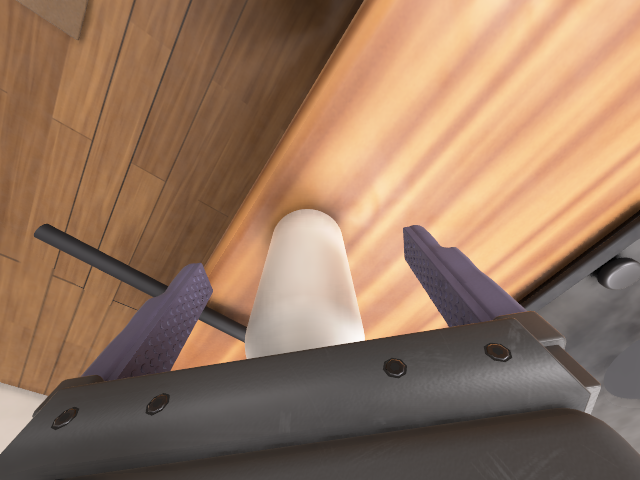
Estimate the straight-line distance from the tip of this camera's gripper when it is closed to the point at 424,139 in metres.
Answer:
0.15

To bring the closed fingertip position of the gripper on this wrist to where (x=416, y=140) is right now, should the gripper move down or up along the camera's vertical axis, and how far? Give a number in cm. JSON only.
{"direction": "up", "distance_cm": 9.4}

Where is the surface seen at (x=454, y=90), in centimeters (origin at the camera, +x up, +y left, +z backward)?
(11.5, -10.4, -21.0)

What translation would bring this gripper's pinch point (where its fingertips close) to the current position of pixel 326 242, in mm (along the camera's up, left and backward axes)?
(10, -14, -47)

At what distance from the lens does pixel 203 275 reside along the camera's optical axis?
14.8cm

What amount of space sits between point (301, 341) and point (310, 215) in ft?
0.42

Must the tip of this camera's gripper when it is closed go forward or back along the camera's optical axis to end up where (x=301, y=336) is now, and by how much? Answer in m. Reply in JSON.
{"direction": "back", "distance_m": 0.025}

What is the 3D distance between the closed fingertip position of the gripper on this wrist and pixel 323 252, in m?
0.03

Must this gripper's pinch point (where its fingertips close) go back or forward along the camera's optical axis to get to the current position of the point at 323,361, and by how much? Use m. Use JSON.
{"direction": "back", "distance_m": 0.092}

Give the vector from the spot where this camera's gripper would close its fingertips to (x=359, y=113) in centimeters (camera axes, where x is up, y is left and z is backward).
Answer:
(11.2, -4.0, -6.4)

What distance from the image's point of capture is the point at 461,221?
26.5cm

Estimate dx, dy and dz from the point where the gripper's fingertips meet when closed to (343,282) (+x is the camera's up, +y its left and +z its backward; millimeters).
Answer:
(-14, -23, -13)

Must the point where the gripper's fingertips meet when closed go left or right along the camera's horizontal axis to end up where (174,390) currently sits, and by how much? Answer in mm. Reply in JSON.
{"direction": "left", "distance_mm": 23}

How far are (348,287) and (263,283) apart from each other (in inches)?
2.07

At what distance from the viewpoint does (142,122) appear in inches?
39.77

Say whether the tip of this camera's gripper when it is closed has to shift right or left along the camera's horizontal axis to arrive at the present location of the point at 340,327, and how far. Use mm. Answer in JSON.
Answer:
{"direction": "right", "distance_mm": 19}

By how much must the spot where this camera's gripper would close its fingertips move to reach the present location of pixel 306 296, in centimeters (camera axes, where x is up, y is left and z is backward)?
(-1.8, -0.2, 1.2)

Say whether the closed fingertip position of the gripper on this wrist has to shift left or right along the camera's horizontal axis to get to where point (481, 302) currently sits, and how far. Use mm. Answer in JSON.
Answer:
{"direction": "right", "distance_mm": 59}

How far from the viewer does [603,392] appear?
398 mm

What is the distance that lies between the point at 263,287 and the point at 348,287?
5.1 centimetres
